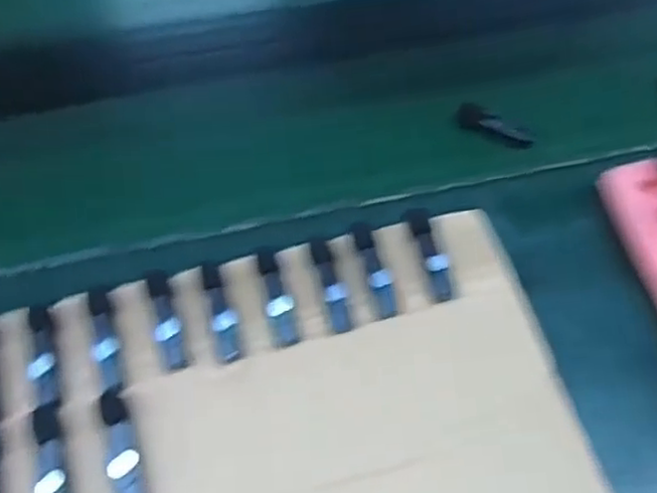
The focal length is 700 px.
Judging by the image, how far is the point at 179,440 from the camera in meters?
0.399

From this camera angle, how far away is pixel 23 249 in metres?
0.628

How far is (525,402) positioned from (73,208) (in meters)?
0.470

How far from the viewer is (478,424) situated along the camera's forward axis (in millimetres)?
405

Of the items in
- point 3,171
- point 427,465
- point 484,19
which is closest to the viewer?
point 427,465

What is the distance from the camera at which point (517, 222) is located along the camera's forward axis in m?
0.541

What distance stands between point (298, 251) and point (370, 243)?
0.047 m

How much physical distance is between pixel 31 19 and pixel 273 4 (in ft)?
1.350

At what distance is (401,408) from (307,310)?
8.1cm

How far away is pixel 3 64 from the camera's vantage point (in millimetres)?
1126

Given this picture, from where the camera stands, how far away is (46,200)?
664 mm

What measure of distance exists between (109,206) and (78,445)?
358 millimetres

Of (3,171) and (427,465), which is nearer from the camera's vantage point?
(427,465)

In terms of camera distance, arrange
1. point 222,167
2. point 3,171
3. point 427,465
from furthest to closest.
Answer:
point 222,167
point 3,171
point 427,465

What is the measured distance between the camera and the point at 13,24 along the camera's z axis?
1103 mm

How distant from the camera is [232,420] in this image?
0.407 m

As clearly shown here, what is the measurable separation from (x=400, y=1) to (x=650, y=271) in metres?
0.864

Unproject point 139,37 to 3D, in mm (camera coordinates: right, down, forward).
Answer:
(-336, -371, 1239)

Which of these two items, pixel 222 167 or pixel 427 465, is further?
pixel 222 167

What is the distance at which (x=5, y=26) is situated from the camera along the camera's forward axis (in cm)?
109.4

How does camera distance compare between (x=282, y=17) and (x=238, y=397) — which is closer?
(x=238, y=397)

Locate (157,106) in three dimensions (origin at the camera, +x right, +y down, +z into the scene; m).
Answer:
(-0.186, -0.153, 0.758)

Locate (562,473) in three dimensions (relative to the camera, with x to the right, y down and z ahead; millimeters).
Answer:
(131, 127, 391)
